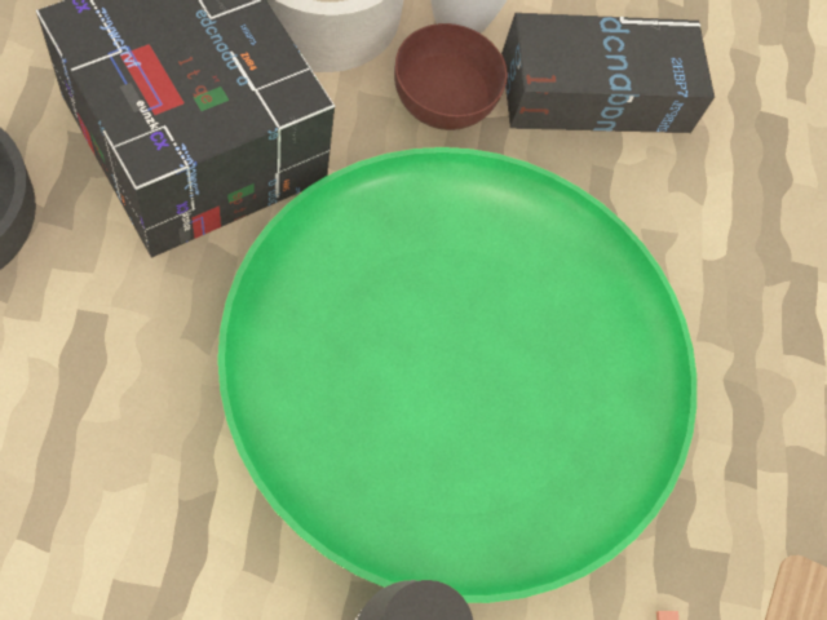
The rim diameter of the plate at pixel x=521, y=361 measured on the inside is 8.6 in.
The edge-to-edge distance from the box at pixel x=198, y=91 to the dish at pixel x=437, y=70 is 2.1 in.
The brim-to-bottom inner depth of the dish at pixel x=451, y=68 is 0.8 in.
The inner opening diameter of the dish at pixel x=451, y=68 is 2.3 in.
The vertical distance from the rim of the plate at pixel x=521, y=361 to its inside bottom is 1.1 in.
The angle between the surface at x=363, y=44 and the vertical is 0 degrees.
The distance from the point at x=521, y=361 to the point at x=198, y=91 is 7.9 in.
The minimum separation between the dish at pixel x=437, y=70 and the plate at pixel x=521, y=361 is 0.8 in.
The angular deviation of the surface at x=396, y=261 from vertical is 88 degrees.
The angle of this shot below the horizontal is 65 degrees.
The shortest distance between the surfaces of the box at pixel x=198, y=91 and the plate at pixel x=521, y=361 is 0.5 in.
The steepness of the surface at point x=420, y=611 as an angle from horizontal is 0 degrees.
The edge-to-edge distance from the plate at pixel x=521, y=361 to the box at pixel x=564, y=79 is 1.5 in.
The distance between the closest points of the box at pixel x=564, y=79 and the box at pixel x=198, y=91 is 4.2 in.
